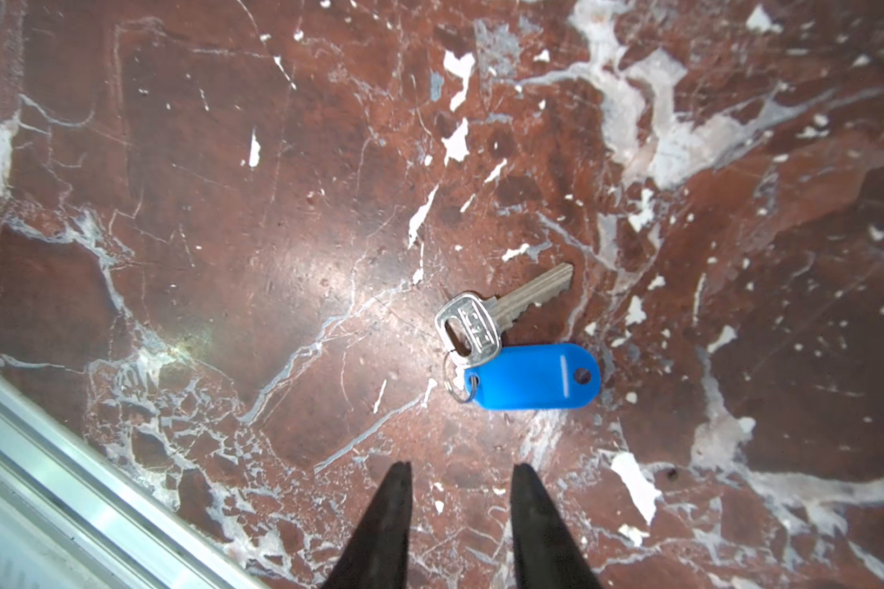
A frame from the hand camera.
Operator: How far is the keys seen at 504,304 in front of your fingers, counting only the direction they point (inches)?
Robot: 2.1 inches
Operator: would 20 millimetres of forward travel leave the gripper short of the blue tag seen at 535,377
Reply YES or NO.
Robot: YES
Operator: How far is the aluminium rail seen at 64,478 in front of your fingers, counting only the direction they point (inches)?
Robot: 2.9 inches
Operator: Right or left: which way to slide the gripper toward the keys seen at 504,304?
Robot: Right
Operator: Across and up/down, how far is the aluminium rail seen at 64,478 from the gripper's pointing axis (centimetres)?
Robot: Left by 21.9 centimetres, down by 10.2 centimetres
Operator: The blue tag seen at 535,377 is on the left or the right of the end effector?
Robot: Right
